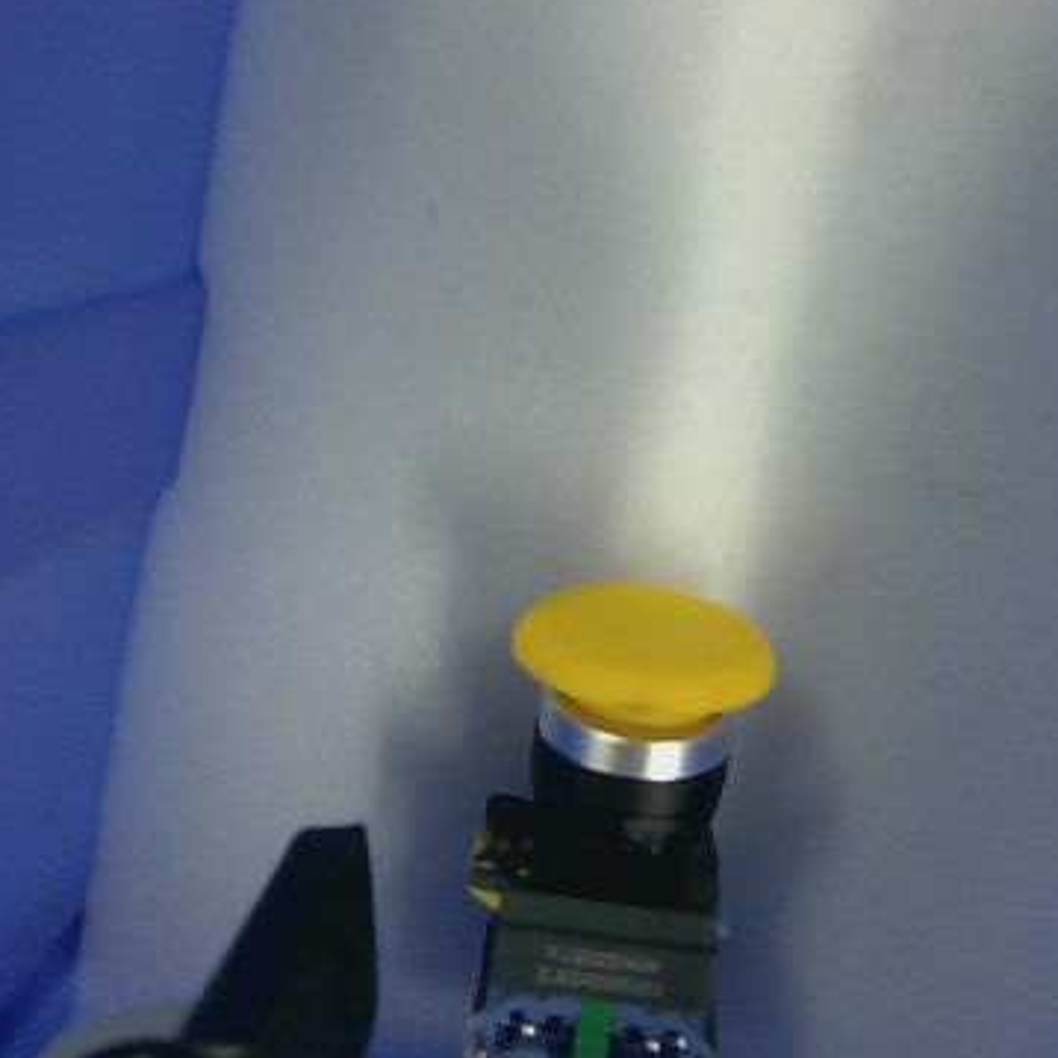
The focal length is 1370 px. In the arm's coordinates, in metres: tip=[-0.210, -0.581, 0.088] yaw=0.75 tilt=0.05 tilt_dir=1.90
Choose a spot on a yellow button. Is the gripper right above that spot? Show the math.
Yellow button: pixel (652, 661)
Where the gripper would land: (756, 734)
Error right in the picture ≈ -0.015 m
Error up in the picture ≈ 0.011 m
Picture right, in the arm's axes = (cos(yaw), sin(yaw)) = (cos(0.75), sin(0.75)) = (0.732, 0.682)
Picture up, in the arm's axes = (-sin(yaw), cos(yaw)) = (-0.682, 0.732)
Move = error right · picture right + error up · picture up = -0.015 · (0.732, 0.682) + 0.011 · (-0.682, 0.732) = (-0.018, -0.002) m
New position = tip + move = (-0.210, -0.581) + (-0.018, -0.002) = (-0.228, -0.583) m
Distance to move = √((-0.018)² + (-0.002)²) = 0.018 m
Lined up (within 0.02 m)? 0.018 < 0.02, so yes
